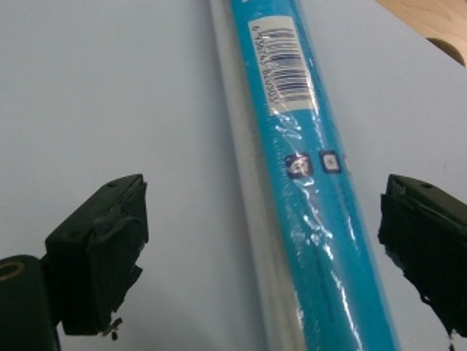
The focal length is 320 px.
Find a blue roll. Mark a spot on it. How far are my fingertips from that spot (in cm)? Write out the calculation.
Where the fingertips would meet: pixel (262, 199), depth ≈ 11.2 cm
Blue roll: pixel (307, 182), depth ≈ 14.6 cm
Forward = object depth - fingertip depth = 14.6 - 11.2 = 3.4 cm
Right of the fingertips ≈ 2.3 cm
Down from the fingertips ≈ -0.6 cm
Total distance = √(forward² + right² + down²) = √(3.4² + 2.3² + (-0.6)²) = 4.1 cm
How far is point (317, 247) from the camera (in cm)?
13.7
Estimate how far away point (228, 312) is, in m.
0.174
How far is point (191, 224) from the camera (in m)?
0.190
